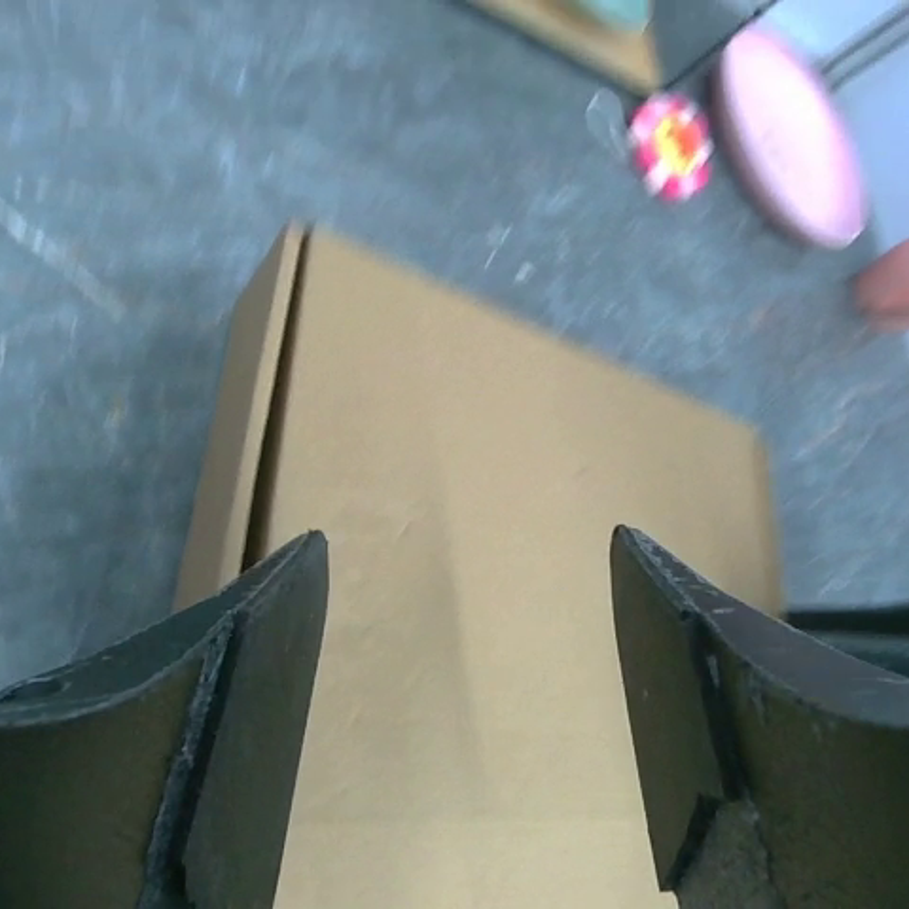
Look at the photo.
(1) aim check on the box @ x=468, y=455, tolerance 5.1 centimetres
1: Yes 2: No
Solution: 2: No
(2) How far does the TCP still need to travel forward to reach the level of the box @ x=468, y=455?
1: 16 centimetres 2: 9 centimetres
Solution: 2: 9 centimetres
